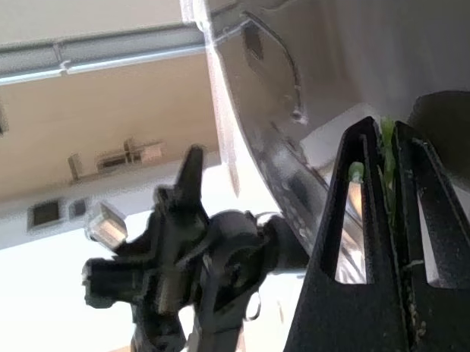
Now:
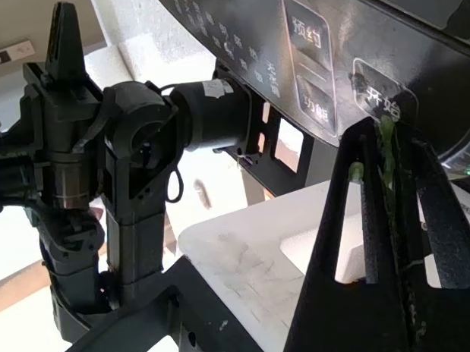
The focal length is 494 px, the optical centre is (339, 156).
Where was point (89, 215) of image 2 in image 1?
[177, 322]
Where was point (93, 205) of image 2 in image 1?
[182, 313]
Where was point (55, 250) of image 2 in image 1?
[143, 348]
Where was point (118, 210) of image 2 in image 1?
[202, 320]
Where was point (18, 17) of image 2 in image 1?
[156, 126]
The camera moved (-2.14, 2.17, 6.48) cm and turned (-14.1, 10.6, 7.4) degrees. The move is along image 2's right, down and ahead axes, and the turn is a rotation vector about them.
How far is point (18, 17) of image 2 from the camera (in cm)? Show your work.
In image 1: (156, 126)
Lens distortion: small
With the camera's turn undone = (156, 126) rotated by (14.1, -10.6, -7.4) degrees = (21, 25)
Shift in y = 25 - 17 = 8 px, too small to triangulate
Estimated depth ≈ 226.5 cm
